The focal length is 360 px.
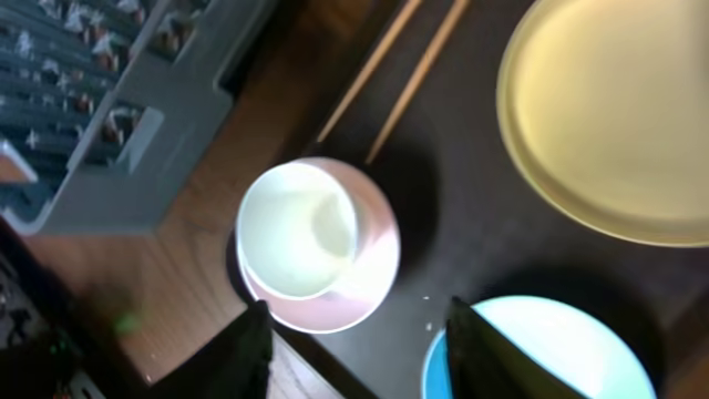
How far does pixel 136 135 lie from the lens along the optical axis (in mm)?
274

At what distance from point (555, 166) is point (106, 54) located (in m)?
0.41

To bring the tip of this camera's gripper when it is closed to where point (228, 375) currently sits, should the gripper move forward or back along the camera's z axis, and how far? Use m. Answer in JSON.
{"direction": "back", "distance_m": 0.031}

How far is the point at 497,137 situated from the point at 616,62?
8.4cm

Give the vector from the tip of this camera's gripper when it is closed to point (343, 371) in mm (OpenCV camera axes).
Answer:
(-6, 104, 192)

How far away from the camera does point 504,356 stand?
6.3 centimetres

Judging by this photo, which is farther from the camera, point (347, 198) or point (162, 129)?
point (162, 129)

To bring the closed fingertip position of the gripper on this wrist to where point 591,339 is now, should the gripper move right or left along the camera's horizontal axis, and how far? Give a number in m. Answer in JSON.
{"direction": "right", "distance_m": 0.138}

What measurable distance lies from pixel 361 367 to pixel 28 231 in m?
0.27

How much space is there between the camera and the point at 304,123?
300mm

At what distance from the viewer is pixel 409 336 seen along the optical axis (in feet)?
0.89

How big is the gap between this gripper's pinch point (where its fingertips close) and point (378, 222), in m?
0.13

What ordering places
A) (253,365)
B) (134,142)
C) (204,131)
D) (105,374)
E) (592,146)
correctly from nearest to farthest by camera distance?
(253,365) < (592,146) < (134,142) < (204,131) < (105,374)

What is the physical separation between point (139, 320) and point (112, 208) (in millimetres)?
131

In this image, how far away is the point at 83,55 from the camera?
1.174 ft

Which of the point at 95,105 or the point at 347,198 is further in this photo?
the point at 95,105

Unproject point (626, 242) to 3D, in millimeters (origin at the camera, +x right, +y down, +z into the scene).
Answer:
(175, 28, 226)

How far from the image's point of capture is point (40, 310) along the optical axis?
0.37m

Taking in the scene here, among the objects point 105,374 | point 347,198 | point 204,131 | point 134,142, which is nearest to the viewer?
point 347,198

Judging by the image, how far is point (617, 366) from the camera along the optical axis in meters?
0.20

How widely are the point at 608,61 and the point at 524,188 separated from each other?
0.315ft

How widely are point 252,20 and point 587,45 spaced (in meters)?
0.24

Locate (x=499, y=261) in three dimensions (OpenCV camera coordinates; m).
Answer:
(0.103, 0.044, 0.251)

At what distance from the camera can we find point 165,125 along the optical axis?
0.937ft

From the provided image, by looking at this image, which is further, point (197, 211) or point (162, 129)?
point (197, 211)

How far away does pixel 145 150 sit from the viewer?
28.6 centimetres

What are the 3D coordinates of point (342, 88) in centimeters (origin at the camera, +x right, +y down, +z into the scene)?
(-0.7, -8.8, 28.9)
